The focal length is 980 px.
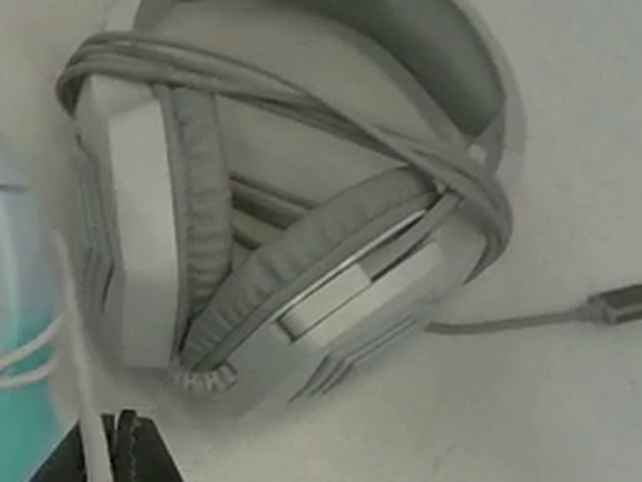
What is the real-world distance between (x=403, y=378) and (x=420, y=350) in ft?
0.047

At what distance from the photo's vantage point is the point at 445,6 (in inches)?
16.90

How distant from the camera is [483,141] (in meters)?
0.425

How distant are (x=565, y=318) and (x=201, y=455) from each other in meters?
0.166

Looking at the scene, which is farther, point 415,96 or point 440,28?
point 415,96

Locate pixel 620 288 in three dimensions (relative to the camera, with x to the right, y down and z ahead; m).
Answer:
(0.127, 0.021, 0.447)

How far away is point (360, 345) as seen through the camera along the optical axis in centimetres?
34.2

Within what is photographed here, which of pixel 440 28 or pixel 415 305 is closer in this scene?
pixel 415 305

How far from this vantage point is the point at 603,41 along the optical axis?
48.0 cm

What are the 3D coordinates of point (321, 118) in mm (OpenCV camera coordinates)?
(-1, -43, 357)

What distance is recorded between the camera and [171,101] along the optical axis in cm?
35.4

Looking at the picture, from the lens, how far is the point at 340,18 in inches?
17.72

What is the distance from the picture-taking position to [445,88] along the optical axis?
0.438m

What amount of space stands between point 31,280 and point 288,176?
0.230 m

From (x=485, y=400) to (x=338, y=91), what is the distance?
15.2 cm

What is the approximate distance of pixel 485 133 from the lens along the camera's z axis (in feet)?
1.395

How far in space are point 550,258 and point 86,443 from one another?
1.151 ft

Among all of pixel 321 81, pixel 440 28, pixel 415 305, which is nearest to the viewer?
pixel 415 305

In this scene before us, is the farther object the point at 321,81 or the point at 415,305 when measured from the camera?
the point at 321,81

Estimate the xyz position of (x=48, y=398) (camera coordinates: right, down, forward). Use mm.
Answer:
(-64, 37, 224)

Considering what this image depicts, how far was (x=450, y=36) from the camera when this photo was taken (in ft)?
1.406

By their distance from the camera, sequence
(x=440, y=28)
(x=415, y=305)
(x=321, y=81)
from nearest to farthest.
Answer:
(x=415, y=305)
(x=440, y=28)
(x=321, y=81)

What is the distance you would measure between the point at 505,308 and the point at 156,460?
337mm
